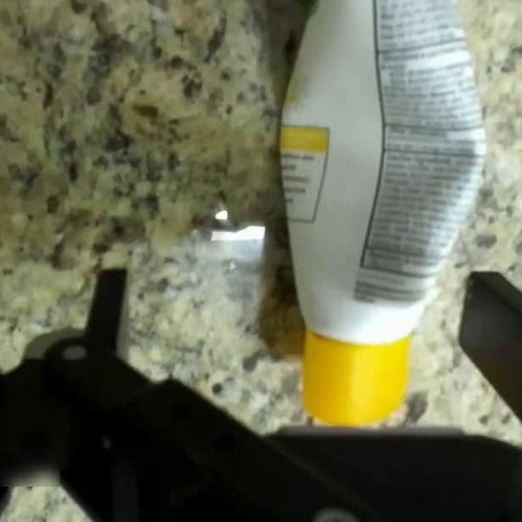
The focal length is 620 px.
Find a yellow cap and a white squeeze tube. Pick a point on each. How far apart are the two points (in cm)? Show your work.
Yellow cap: at (354, 373), depth ≈ 19.3 cm
White squeeze tube: at (380, 115), depth ≈ 17.8 cm
Gap across the image ≈ 7.8 cm
Depth gap = 19.3 − 17.8 = 1.5 cm
Straight-line distance = √(gap across the image² + depth gap²) = √(7.8² + 1.5²) = 7.9 cm
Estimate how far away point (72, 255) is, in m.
0.198
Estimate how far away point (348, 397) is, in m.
0.195
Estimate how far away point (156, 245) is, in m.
0.201
